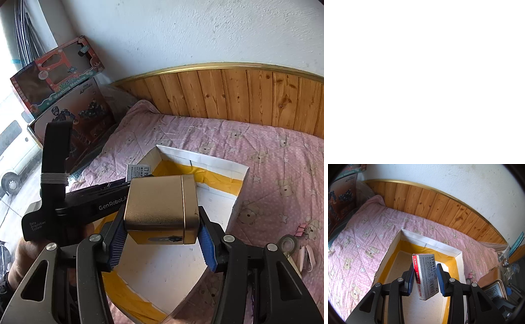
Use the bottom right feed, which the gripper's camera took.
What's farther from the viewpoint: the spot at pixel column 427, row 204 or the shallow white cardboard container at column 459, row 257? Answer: The spot at pixel column 427, row 204
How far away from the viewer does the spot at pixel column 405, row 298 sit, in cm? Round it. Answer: 20 centimeters
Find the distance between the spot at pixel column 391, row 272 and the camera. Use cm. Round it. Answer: 24 centimeters
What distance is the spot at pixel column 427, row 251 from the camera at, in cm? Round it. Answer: 28 centimeters
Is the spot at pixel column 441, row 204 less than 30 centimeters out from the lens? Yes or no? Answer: No
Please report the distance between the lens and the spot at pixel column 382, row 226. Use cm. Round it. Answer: 36 centimeters
